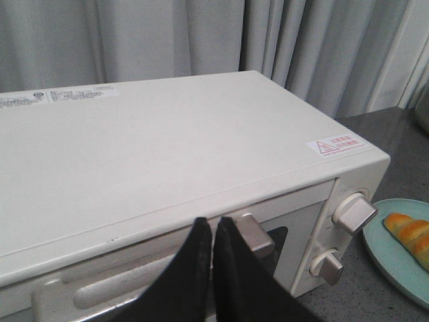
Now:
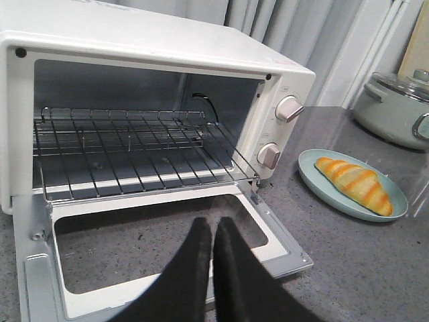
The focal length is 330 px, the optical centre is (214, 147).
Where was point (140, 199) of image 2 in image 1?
out of view
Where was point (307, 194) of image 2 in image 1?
[382, 286]
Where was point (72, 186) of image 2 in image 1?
out of view
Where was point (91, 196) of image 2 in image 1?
out of view
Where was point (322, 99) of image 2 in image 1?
[373, 103]
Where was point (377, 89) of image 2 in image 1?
out of view
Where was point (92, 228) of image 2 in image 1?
out of view
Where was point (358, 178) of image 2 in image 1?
out of view
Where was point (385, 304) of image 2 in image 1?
out of view
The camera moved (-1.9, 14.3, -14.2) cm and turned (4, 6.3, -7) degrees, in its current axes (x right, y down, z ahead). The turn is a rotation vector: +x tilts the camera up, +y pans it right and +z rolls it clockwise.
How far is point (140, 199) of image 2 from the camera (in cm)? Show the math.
In image 1: out of view, so can't triangulate
Estimated depth ≈ 38.2 cm
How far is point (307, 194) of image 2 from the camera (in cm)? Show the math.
In image 1: (382, 286)
Lens distortion: small
With the camera's turn undone = (382, 286) rotated by (-4, -6.3, 7) degrees = (324, 324)
Parallax in y = 324 - 194 = 130 px
Pixels from centre = 324 - 147 = 177 px
Depth = (focal length * move down - pixels from centre * move ahead) / parallax = (330 * 14.3 - 177 * (-14.2)) / 130 = (4719 - (-2513.4)) / 130 = 7232.4 / 130 = 55.6 cm
